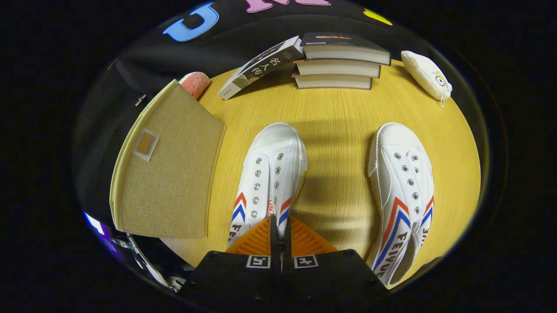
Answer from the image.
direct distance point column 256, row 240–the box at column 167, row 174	7 in
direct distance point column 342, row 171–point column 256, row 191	5 in
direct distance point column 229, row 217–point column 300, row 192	5 in
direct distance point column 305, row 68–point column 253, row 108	6 in
